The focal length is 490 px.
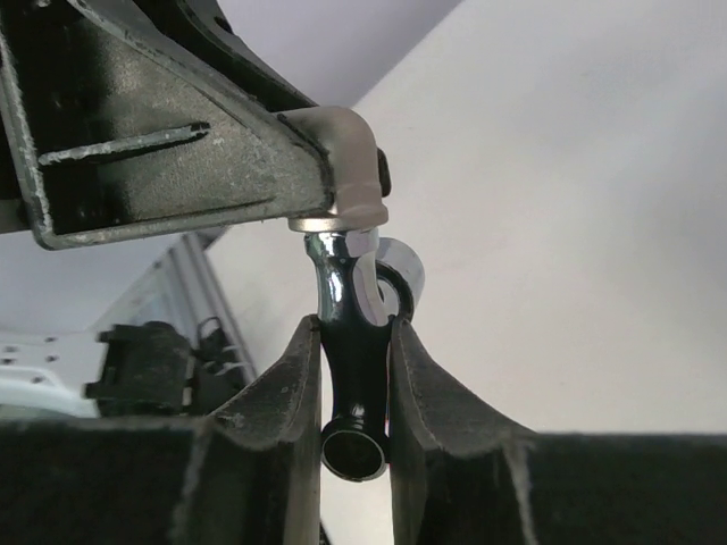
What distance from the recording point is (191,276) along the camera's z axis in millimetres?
657

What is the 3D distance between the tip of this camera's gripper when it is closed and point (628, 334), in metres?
0.27

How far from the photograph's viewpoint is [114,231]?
12.5 centimetres

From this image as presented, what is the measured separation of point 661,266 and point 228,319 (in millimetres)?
443

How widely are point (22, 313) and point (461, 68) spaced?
66.5cm

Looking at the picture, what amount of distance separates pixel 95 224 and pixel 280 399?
0.09 metres

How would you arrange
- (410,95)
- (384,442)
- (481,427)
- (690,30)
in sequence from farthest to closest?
1. (410,95)
2. (690,30)
3. (384,442)
4. (481,427)

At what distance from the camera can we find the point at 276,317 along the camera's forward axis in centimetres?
54.1

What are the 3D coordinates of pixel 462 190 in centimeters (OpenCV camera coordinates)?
(9.9, -8.2, 48.6)

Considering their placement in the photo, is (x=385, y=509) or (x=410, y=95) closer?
(x=385, y=509)

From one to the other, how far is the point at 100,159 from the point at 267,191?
0.05 m

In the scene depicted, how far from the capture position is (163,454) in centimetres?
3.3

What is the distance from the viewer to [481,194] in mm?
470

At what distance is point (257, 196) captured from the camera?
4.55 inches

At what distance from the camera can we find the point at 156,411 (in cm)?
40.1

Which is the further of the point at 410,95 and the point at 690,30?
the point at 410,95

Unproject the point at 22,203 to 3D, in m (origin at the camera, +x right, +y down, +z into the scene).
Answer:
(-0.093, -0.019, 0.133)

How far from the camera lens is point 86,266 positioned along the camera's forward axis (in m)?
0.68

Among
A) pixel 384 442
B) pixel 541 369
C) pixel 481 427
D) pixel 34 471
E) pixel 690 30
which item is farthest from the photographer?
pixel 690 30

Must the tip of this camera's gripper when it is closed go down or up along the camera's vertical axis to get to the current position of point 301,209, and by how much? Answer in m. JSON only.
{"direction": "up", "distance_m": 0.031}

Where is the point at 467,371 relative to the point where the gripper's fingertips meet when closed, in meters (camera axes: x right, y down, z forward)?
(0.085, 0.064, 0.247)

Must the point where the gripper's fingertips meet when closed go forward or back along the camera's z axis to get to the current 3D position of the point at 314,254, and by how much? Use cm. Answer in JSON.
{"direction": "back", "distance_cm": 2.6}

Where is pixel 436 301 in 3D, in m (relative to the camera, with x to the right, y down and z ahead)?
(0.066, 0.026, 0.443)

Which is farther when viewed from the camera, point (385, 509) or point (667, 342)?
point (385, 509)

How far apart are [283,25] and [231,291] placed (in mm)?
334

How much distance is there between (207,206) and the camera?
123 mm

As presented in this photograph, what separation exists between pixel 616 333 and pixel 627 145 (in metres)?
0.17
